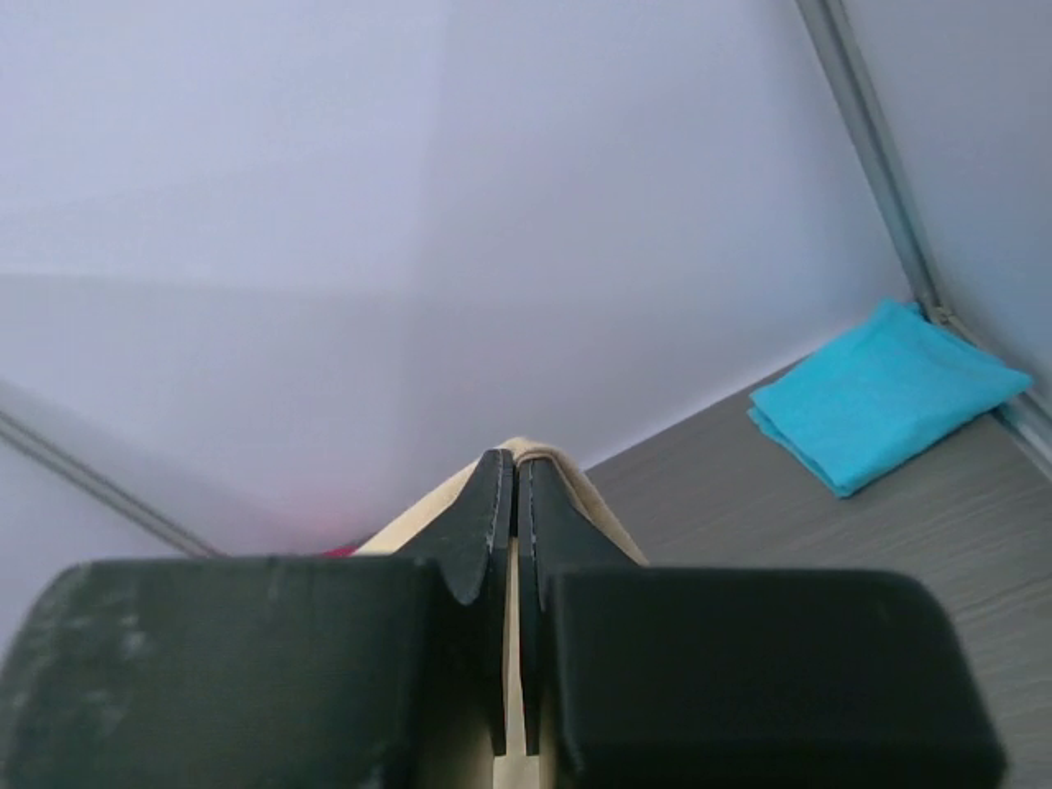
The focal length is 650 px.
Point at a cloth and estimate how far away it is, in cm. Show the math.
Position in the image: (893, 385)
Edge pixels: (795, 455), (962, 340)
Size in the image = √((962 - 795)² + (455 - 340)²) = 203 px
Physical size ≈ 23.3 cm
Depth = focal length × physical size / size in the image = 650 × 23.3 / 203 = 74.6 cm
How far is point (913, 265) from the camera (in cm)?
81.6
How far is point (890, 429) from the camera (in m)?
0.696
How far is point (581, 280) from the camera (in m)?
0.839
